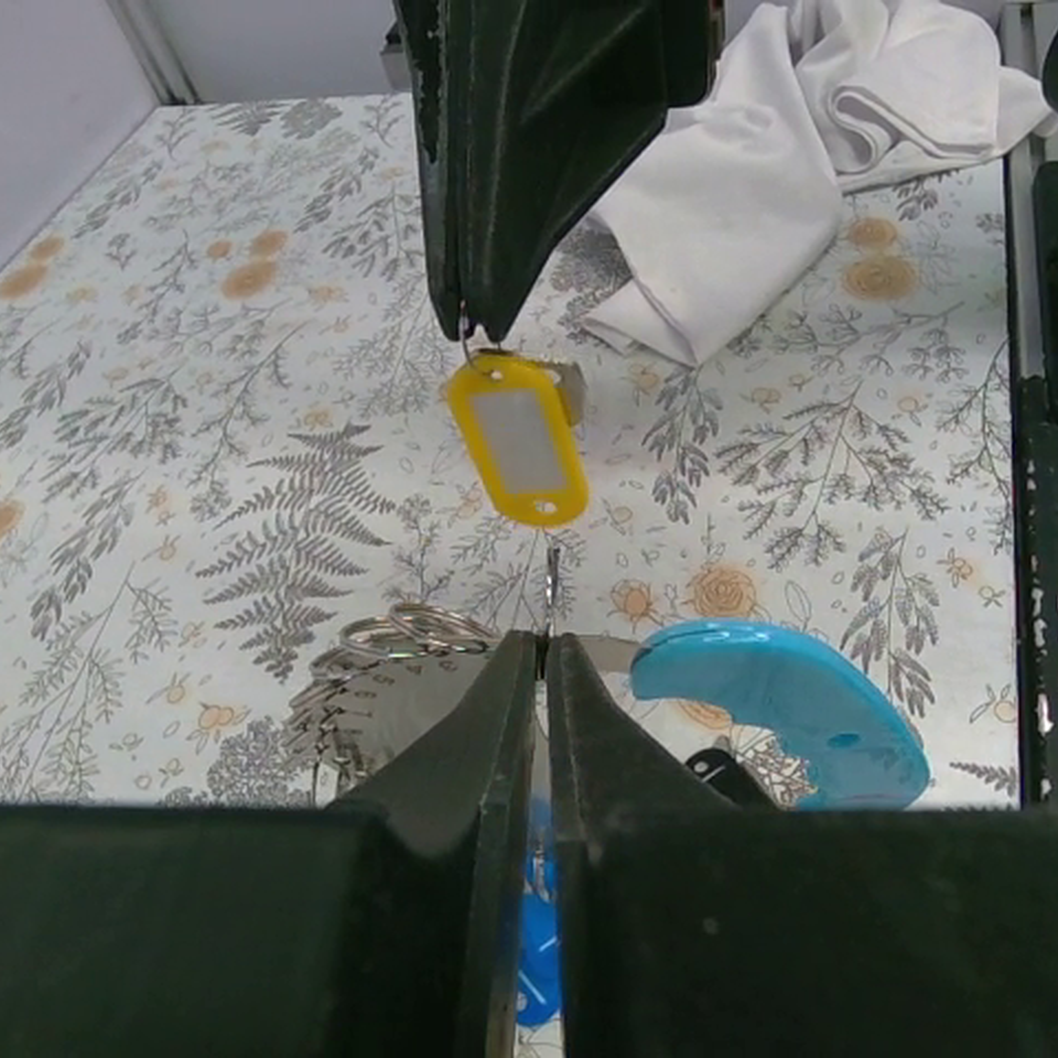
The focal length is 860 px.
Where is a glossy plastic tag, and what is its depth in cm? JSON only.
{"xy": [505, 406], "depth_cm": 15.9}
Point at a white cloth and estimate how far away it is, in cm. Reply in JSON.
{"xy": [840, 98], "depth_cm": 49.6}
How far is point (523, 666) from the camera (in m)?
0.124
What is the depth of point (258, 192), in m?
0.648
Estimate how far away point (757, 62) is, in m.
0.527
